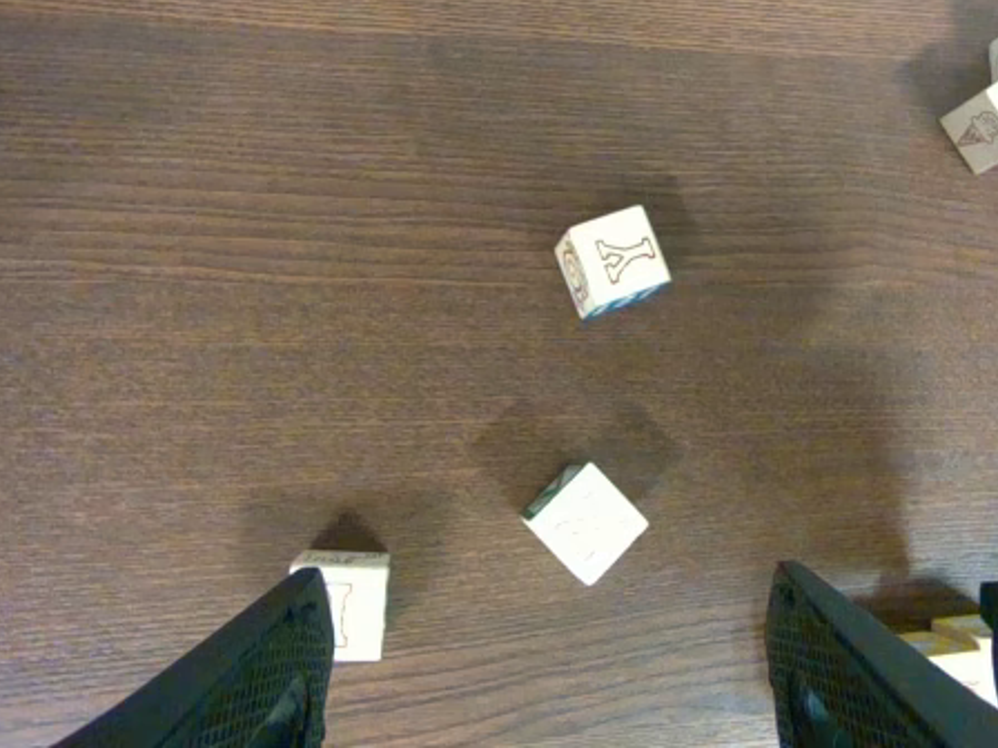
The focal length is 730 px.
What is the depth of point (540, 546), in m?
0.272
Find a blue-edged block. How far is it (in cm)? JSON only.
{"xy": [615, 263], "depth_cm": 26.0}
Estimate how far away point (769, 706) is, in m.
0.279
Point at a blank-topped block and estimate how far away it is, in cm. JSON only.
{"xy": [586, 519], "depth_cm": 24.6}
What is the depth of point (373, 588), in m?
0.231
